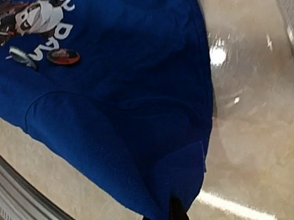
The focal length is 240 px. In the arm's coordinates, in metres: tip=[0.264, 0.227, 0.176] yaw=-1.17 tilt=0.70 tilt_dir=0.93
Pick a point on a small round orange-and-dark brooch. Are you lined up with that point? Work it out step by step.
Small round orange-and-dark brooch: at (64, 57)
Spot straight below the gripper: (161, 207)
Error right in the image ≈ -0.173 m
Error up in the image ≈ 0.117 m
Image right, in the arm's axes = (cos(yaw), sin(yaw)) = (cos(-1.17), sin(-1.17)) = (0.390, -0.921)
Image up, in the arm's axes = (-sin(yaw), cos(yaw)) = (0.921, 0.390)
Move = error right · image right + error up · image up = -0.173 · (0.390, -0.921) + 0.117 · (0.921, 0.390) = (0.040, 0.205) m
New position = tip + move = (0.264, 0.227) + (0.040, 0.205) = (0.304, 0.432) m
Length of the move = √(0.040² + 0.205²) = 0.209 m
Lined up (within 0.02 m)? 0.209 ≥ 0.02, so no
